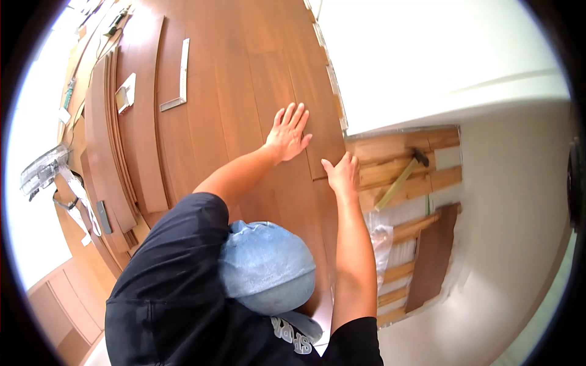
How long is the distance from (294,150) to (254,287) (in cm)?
41.6

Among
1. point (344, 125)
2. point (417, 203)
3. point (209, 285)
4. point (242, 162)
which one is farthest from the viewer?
point (417, 203)

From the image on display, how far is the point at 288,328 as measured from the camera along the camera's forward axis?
0.804 feet

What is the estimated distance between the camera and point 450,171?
0.641m

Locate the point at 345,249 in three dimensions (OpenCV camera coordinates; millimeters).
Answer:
(114, 146, 400)

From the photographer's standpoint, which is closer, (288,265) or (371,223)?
(288,265)

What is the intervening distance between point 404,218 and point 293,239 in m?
0.609

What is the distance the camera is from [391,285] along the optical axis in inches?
28.73

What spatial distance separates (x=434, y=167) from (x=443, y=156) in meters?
0.080

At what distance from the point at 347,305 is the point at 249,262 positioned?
8.67 inches

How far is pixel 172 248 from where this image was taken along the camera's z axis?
17.2 cm

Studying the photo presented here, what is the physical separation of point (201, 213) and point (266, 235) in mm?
101

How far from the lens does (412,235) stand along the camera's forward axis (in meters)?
0.690

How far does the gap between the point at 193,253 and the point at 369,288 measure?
32.5cm

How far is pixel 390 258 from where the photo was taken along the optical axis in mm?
700

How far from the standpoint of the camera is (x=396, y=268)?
716 millimetres

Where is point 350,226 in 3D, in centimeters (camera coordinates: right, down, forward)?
(13.1, 9.7, 43.0)

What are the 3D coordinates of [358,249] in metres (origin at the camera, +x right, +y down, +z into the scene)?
(0.142, 0.143, 0.390)

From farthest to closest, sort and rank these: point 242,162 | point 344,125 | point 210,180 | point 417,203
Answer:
point 417,203 → point 344,125 → point 242,162 → point 210,180

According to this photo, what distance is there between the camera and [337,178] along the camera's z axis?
51.1 cm

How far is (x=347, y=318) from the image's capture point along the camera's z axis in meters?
0.280

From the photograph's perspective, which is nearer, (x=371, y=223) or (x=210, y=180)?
(x=210, y=180)

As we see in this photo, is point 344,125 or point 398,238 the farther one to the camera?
point 398,238
